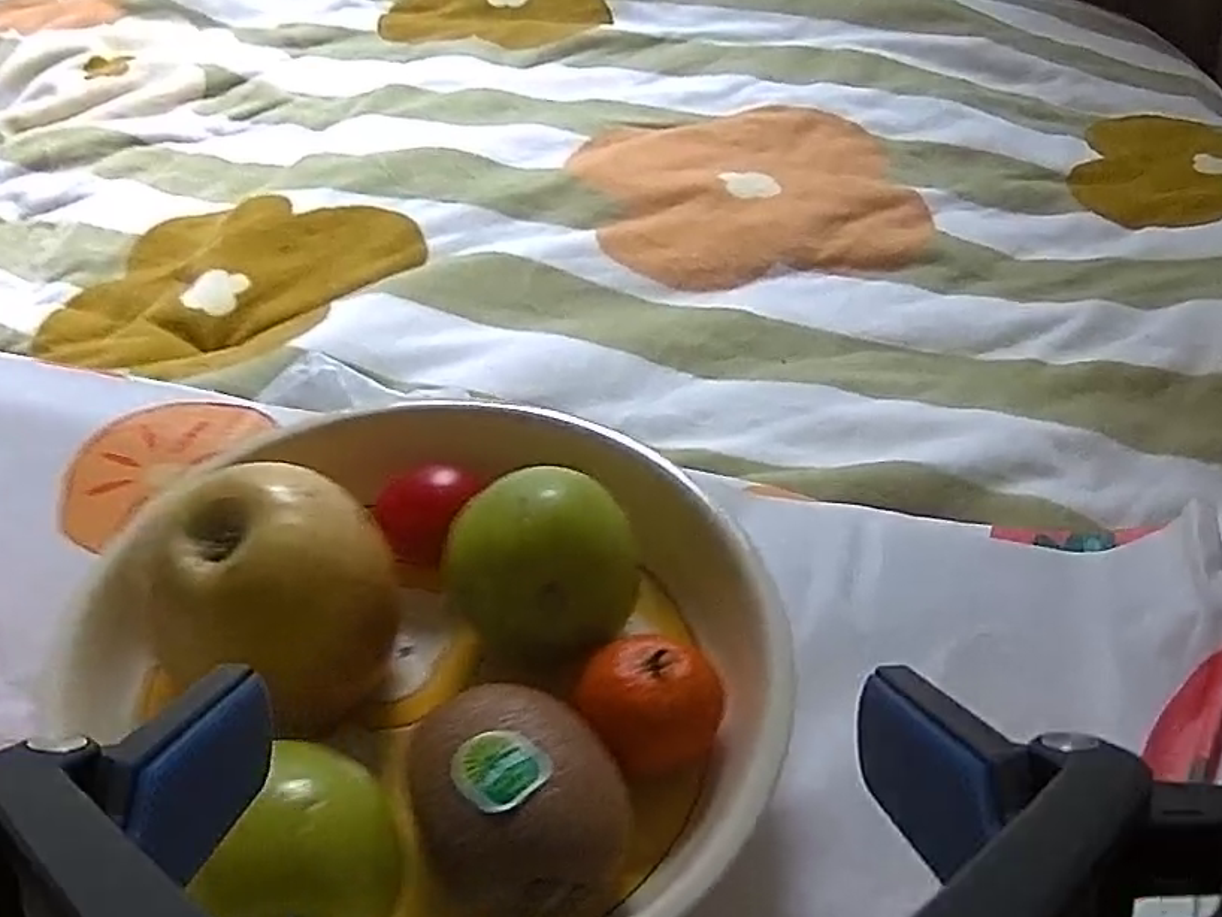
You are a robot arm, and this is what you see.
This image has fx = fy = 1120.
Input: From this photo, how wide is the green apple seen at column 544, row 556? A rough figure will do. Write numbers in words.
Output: Five centimetres.
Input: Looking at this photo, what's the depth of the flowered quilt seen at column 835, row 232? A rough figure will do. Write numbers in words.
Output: Eighty centimetres.
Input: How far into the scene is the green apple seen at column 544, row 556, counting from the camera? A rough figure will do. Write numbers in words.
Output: Twenty-nine centimetres.
